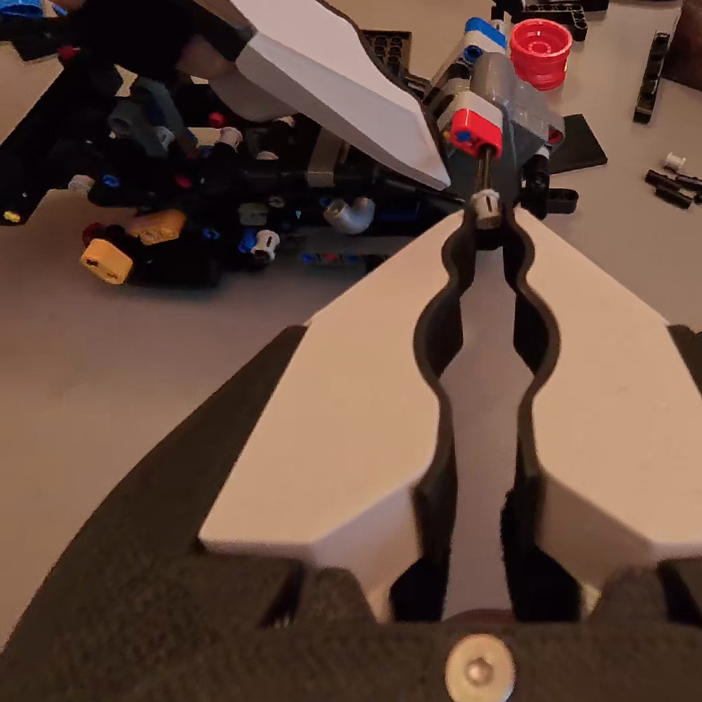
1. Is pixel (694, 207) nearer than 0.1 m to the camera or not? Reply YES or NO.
NO
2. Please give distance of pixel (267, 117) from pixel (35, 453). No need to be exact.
0.13 m
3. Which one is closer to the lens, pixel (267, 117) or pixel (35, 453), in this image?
pixel (267, 117)
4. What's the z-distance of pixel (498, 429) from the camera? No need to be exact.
0.19 m
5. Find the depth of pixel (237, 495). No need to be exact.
0.08 m
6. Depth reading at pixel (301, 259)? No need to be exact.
0.23 m
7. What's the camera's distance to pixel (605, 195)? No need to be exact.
0.23 m
